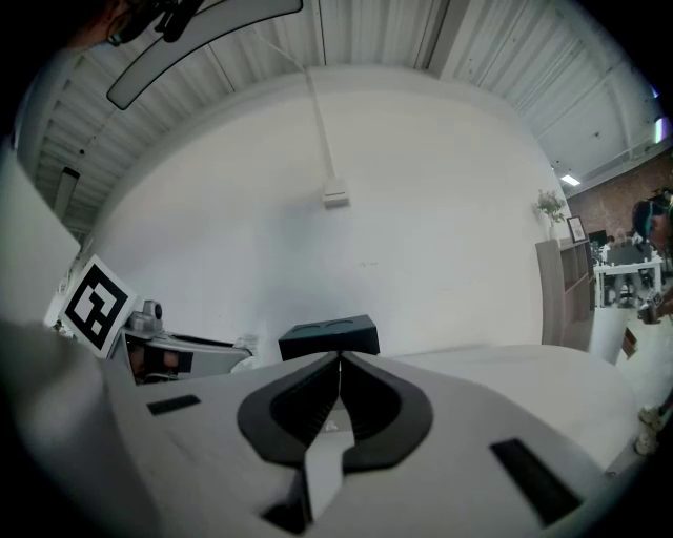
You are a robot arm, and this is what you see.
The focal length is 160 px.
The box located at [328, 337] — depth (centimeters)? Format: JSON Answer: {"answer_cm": 35.4}
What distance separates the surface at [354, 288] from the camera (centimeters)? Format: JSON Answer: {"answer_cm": 50.5}
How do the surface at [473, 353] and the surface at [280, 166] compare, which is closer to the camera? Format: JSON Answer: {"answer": "surface at [473, 353]"}
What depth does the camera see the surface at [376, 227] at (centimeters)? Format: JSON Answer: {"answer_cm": 51.7}
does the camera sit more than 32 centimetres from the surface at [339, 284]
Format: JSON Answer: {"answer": true}
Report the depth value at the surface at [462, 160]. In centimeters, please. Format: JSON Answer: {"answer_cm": 52.6}
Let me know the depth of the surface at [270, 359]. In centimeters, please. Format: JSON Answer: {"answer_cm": 49.8}
